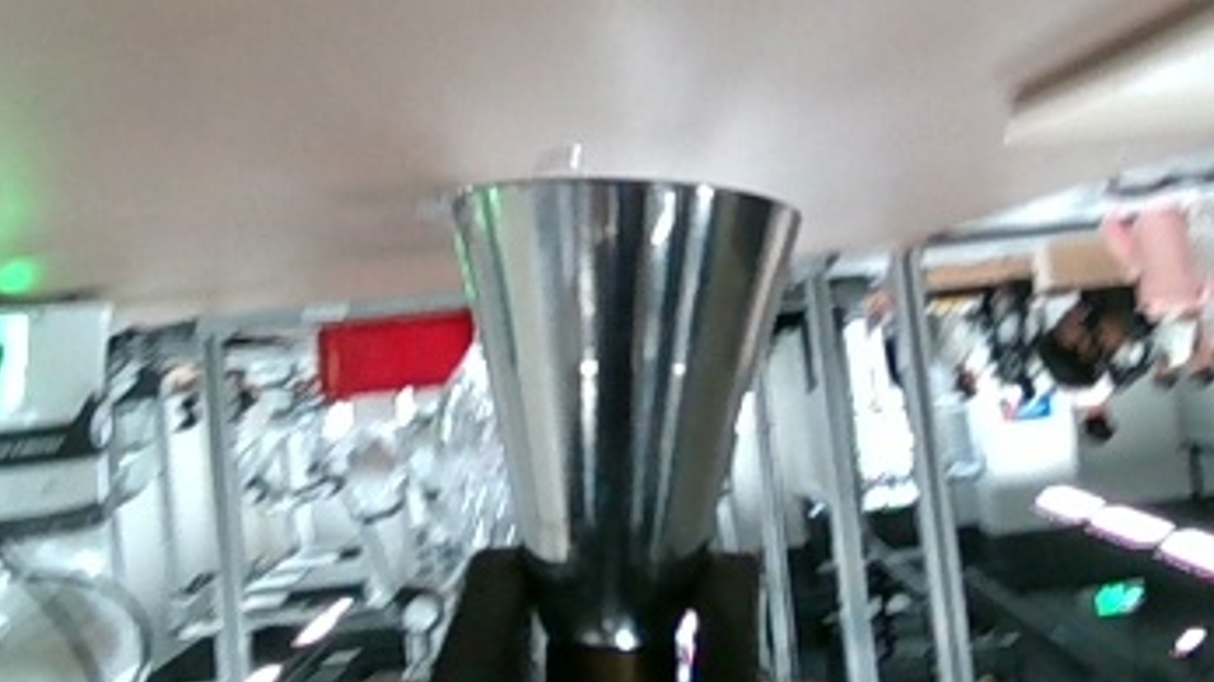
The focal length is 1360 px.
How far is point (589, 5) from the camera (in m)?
0.362
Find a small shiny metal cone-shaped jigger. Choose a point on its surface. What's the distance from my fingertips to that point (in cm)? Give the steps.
Where the fingertips would meet: pixel (611, 681), depth: about 16.4 cm
Small shiny metal cone-shaped jigger: pixel (627, 295), depth: about 13.5 cm
Ahead = object depth - fingertip depth = 13.5 - 16.4 = -2.9 cm
Right of the fingertips: about 0.4 cm
Down from the fingertips: about -5.0 cm
Straight-line distance = sqrt(ahead^2 + right^2 + down^2) = sqrt((-2.9)^2 + 0.4^2 + (-5.0)^2) = 5.8 cm
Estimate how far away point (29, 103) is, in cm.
40.6
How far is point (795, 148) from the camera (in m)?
0.734
